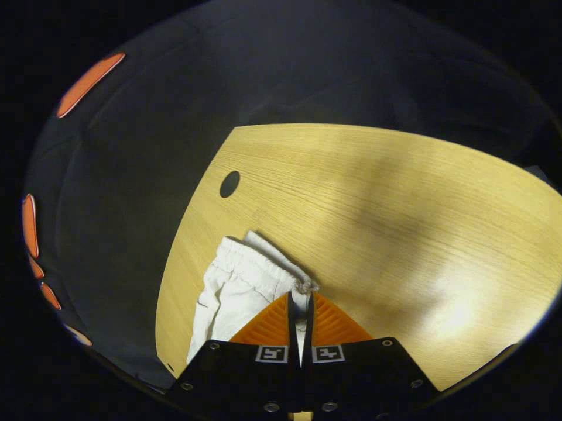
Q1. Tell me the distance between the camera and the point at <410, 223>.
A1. Maybe 14.0 cm.

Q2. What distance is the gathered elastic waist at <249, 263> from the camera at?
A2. Estimated at 19.2 cm.

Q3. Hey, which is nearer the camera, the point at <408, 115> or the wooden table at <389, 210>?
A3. The wooden table at <389, 210> sits closer.

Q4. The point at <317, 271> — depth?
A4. The camera is 17.7 cm from the point at <317, 271>.

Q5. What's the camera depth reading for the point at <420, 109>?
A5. Looks like 30.8 cm.

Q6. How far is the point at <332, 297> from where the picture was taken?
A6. Looks like 15.6 cm.

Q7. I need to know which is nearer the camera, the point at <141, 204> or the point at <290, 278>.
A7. The point at <290, 278> is closer to the camera.

